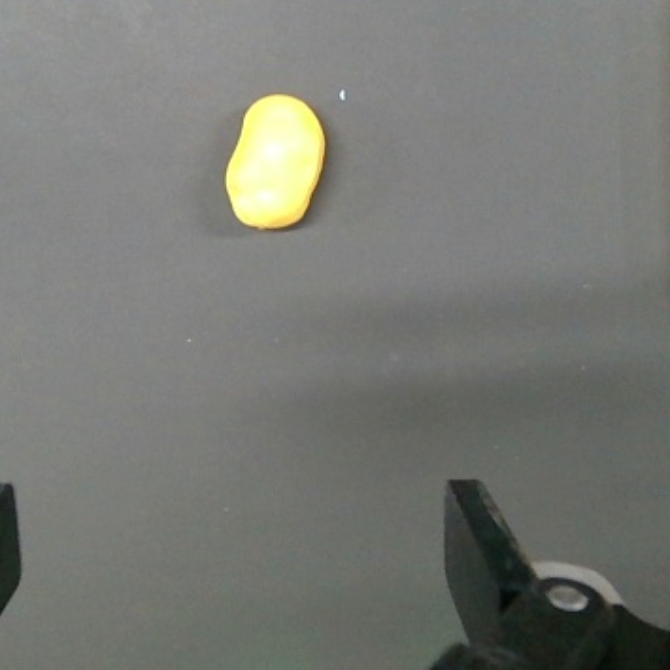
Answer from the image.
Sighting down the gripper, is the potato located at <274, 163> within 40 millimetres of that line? No.
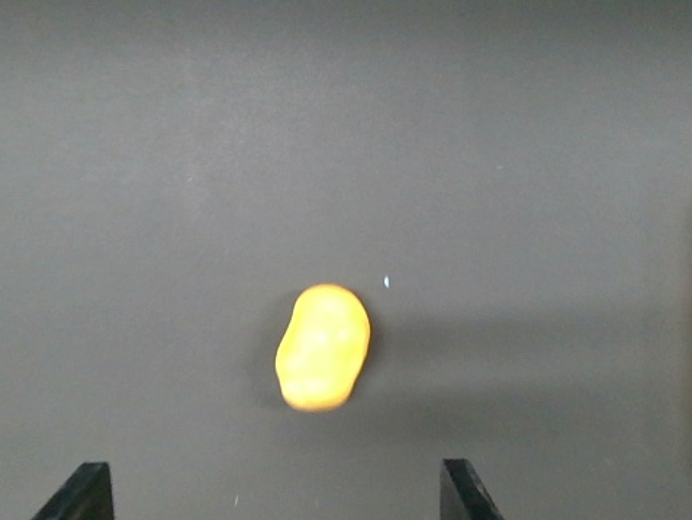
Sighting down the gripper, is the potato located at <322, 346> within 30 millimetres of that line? Yes.
